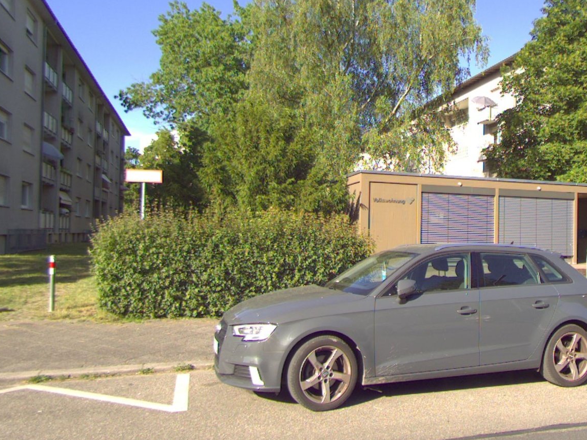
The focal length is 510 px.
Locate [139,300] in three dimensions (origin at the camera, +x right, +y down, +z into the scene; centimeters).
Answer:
(-247, 126, 866)

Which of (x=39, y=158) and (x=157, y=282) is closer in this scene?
(x=157, y=282)

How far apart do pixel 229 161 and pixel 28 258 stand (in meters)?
6.80

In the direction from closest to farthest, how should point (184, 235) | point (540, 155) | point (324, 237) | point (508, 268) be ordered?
point (508, 268) → point (184, 235) → point (324, 237) → point (540, 155)

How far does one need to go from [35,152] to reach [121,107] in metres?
14.9

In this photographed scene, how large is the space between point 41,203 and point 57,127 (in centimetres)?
452

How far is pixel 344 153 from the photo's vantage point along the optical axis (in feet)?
64.4

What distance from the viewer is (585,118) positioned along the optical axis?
2115cm

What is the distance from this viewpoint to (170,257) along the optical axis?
867 cm

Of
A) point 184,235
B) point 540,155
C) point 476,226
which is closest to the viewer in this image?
point 184,235

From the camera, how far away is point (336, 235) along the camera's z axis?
9.40 m

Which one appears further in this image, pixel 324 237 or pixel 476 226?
pixel 476 226

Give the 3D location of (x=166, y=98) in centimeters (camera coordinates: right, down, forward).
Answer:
(-927, -871, 3923)

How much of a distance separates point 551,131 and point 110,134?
135 ft

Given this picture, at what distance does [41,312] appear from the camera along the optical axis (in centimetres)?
871

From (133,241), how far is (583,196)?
723 inches

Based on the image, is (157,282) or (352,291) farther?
(157,282)

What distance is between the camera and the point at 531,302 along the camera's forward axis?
4768mm

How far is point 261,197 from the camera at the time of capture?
14.1 m

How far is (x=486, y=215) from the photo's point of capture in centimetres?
1568

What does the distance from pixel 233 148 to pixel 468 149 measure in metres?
28.1

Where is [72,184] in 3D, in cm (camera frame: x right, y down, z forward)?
(-1481, -231, 3666)

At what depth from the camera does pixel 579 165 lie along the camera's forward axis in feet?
71.9
